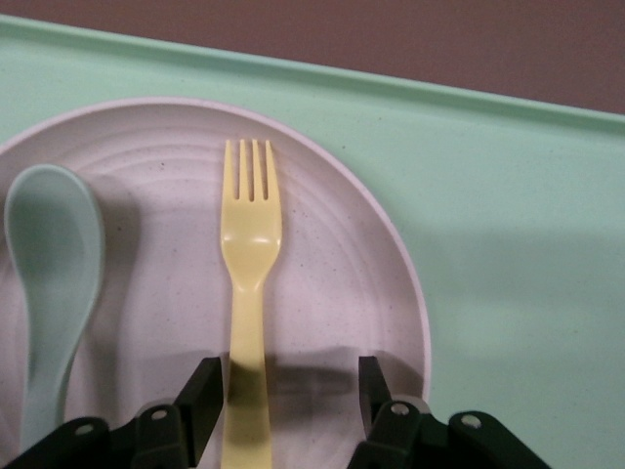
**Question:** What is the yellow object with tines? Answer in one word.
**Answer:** Fork

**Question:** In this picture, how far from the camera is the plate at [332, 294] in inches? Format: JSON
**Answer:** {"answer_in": 6.5}

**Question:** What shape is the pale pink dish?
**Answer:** The pale pink dish is round.

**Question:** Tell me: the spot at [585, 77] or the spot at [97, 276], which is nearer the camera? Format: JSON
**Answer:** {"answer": "spot at [97, 276]"}

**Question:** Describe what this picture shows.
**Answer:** A yellow fork and a grey-green spoon lie on a pale pink plate on a light green tray, with two black gripper fingers at the bottom edge.

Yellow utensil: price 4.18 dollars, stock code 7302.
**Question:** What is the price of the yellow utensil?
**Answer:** The yellow utensil's price is 4.18 dollars.

